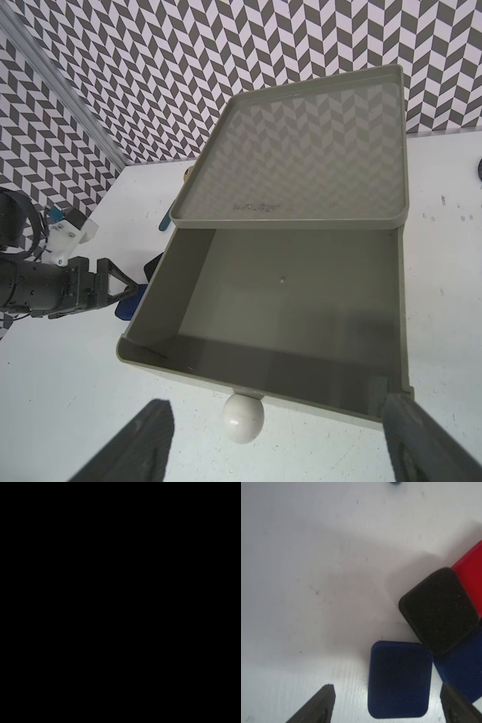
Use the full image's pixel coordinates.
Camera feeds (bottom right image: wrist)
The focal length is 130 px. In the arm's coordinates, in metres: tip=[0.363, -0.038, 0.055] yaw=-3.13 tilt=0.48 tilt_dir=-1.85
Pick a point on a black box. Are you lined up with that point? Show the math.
Black box: pixel (439, 611)
Where the gripper would land: (376, 673)
Gap right in the picture ~ 0.056 m
Gap up in the picture ~ 0.049 m
Picture right, in the arm's axes = (cos(yaw), sin(yaw)) = (cos(-3.13), sin(-3.13)) = (-1.000, -0.012)
Picture up, in the arm's axes = (-sin(yaw), cos(yaw)) = (0.012, -1.000)
Move = gap right * picture right + gap up * picture up = 0.056 * (-1.000, -0.012) + 0.049 * (0.012, -1.000) = (-0.055, -0.050) m
Goal = tip + move = (0.363, -0.038) + (-0.055, -0.050) = (0.308, -0.088) m
Length of the move = sqrt((-0.055)**2 + (-0.050)**2) = 0.074 m
Lined up (within 0.02 m)? 0.074 >= 0.02, so no
